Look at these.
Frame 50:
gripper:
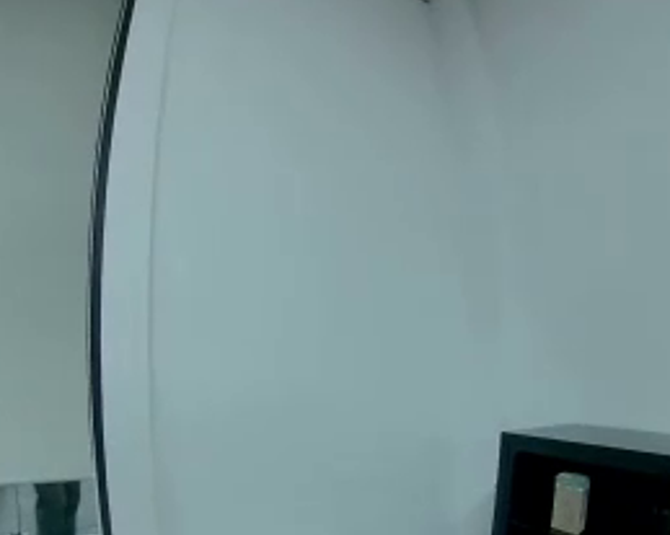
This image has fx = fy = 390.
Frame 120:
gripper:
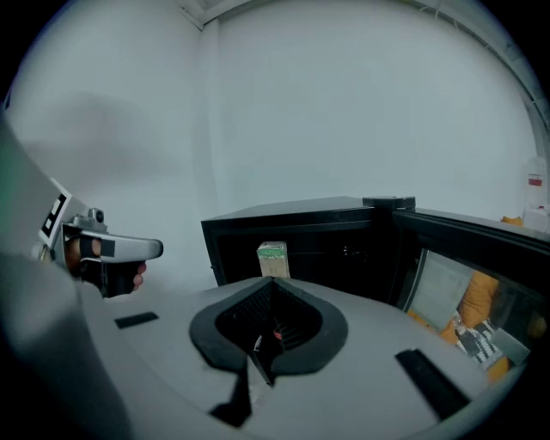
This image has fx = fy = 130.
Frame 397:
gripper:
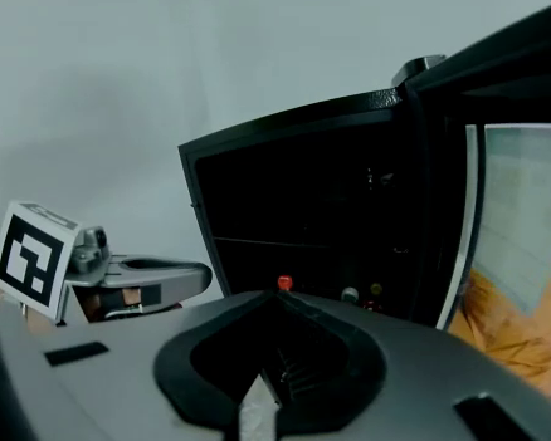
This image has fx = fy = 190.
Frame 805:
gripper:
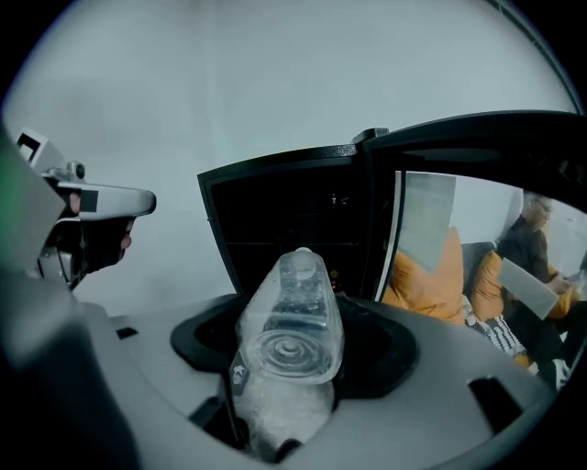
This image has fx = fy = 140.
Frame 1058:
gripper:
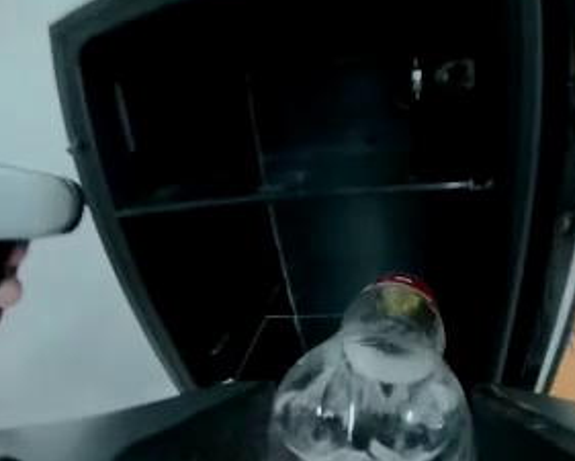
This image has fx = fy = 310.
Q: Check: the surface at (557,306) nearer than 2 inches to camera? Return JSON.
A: {"result": false}
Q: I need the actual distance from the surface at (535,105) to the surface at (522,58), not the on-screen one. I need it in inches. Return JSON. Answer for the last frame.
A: {"result_in": 1.0}
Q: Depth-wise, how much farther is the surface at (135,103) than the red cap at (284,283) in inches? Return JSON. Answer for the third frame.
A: {"result_in": 4.2}
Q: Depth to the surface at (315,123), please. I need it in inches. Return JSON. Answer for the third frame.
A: {"result_in": 7.6}
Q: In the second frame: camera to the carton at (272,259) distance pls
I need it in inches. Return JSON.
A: {"result_in": 9.7}
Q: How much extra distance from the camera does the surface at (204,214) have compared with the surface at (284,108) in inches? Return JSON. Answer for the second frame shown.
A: {"result_in": 7.0}
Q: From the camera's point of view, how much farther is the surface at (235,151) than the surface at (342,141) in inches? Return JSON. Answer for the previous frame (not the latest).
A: {"result_in": 3.5}
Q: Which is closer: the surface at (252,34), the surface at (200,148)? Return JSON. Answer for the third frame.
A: {"result": "surface at (200,148)"}
